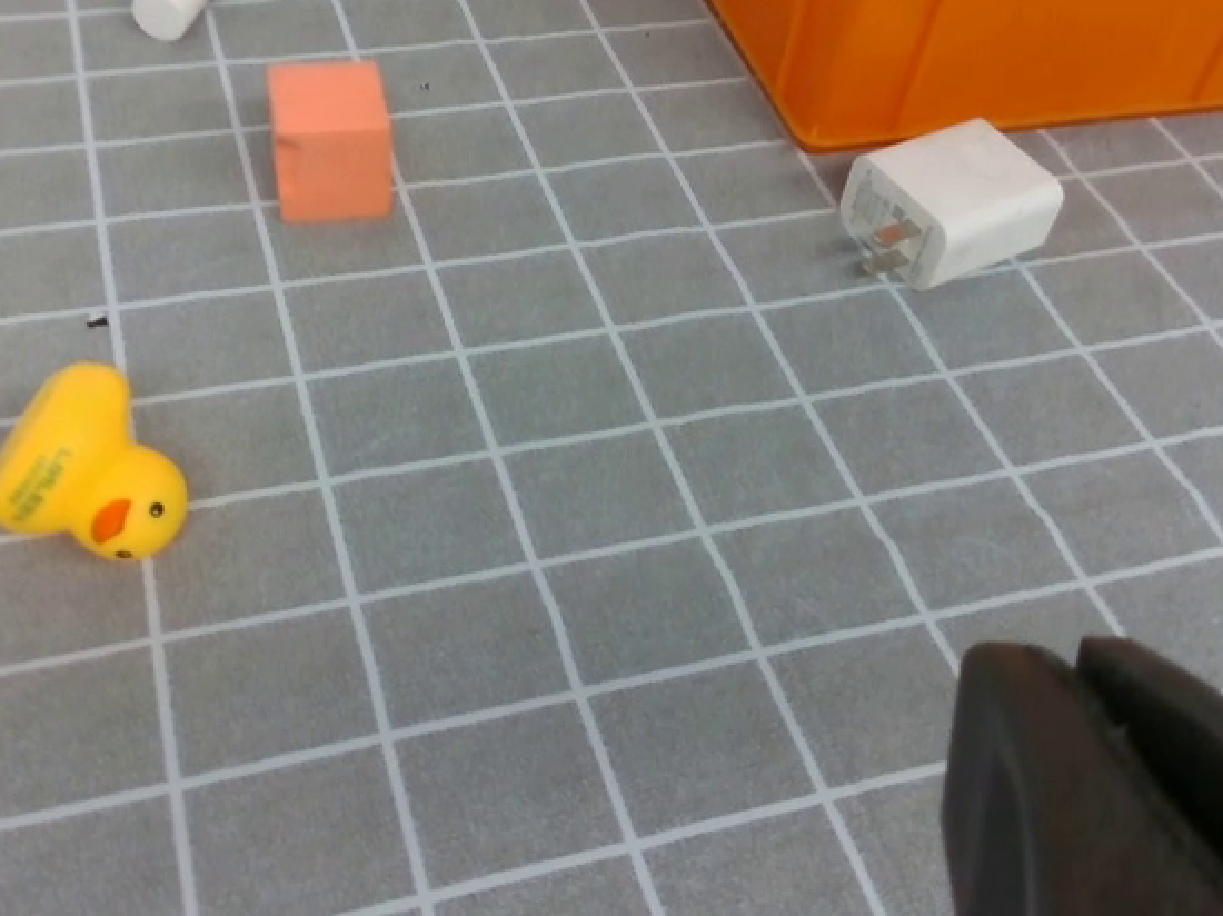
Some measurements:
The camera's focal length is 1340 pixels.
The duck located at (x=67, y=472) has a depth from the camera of 32.7 cm.
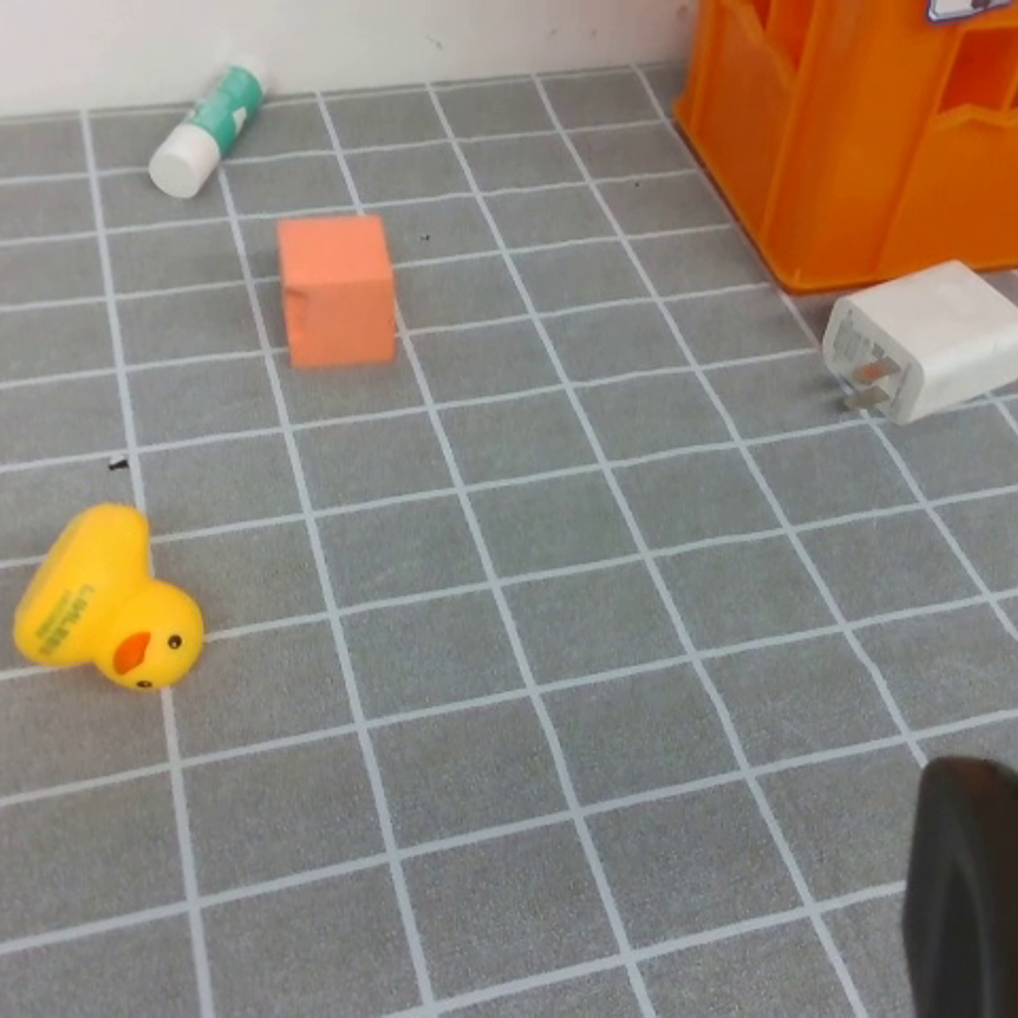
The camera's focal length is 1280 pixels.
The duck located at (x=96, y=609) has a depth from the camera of 32.9 cm.
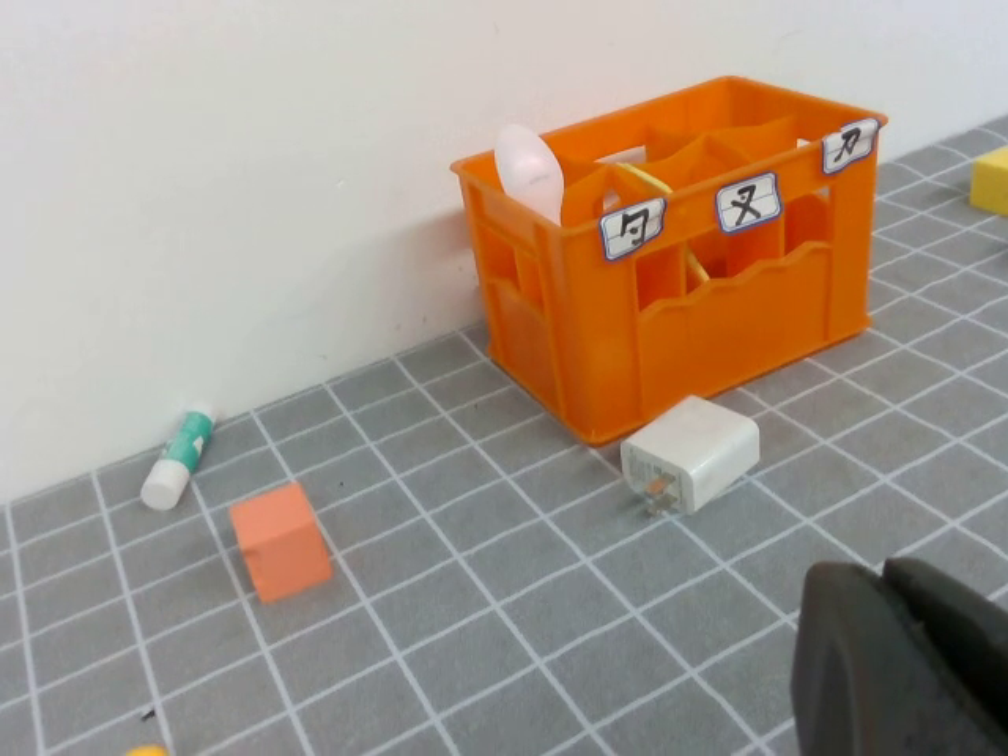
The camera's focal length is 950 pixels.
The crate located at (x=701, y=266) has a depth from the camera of 53.3 cm.
